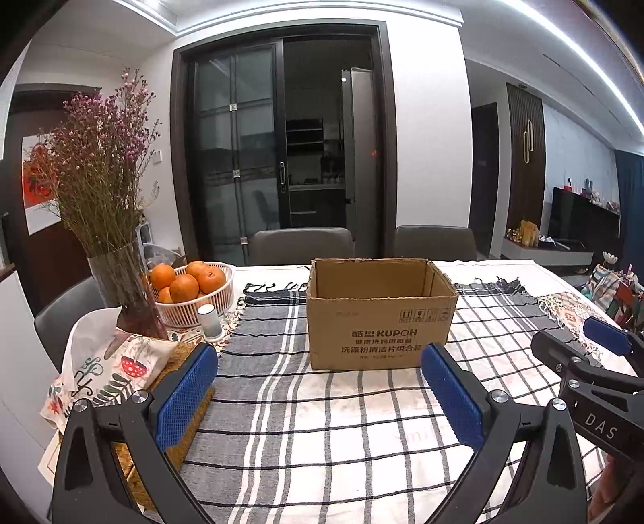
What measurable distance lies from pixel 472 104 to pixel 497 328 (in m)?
3.693

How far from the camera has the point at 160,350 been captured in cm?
27.3

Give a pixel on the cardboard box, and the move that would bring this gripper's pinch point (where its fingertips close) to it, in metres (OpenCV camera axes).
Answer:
[380, 319], offset (0.090, 0.031, 0.219)

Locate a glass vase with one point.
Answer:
(129, 294)

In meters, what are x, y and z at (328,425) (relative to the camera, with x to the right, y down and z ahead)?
(0.013, 0.217, 0.307)

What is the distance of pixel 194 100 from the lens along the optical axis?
132.8 cm

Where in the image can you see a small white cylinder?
[210,321]

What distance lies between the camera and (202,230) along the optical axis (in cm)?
176.6

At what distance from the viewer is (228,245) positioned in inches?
71.78

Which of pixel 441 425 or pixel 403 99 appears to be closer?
pixel 441 425

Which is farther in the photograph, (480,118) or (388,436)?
(480,118)

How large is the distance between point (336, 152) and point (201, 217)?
2.373 m

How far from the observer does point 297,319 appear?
557mm

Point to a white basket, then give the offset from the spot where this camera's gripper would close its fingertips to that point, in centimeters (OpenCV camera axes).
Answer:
(201, 302), offset (-26.6, 3.0, 38.4)

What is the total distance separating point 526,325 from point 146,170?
7.508 feet

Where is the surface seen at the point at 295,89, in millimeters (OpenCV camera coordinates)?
(-341, -2669, 2842)

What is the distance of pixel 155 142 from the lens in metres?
1.351

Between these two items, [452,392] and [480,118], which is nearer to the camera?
[452,392]

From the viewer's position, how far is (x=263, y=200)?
65.83 inches

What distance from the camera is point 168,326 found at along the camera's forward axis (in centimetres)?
53.0

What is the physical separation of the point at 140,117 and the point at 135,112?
3.2 cm
